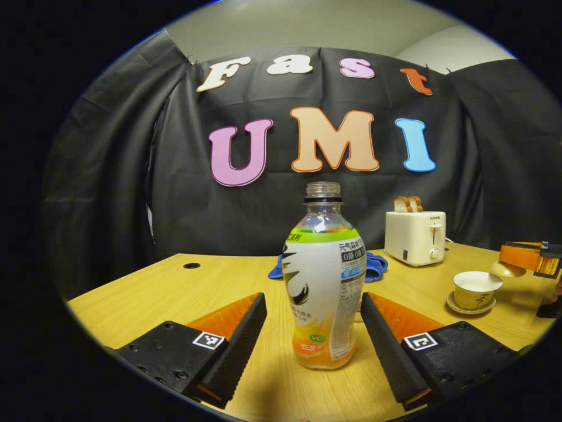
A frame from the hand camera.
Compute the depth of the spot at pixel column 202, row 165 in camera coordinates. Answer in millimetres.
About 759 mm
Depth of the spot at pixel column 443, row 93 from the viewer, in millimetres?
About 593 mm
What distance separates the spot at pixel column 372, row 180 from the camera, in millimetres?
About 688 mm
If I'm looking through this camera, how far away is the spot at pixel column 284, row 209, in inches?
About 28.7 in
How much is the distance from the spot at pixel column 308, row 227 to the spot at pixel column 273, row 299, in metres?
About 0.267 m
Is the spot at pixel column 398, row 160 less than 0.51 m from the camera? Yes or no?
No
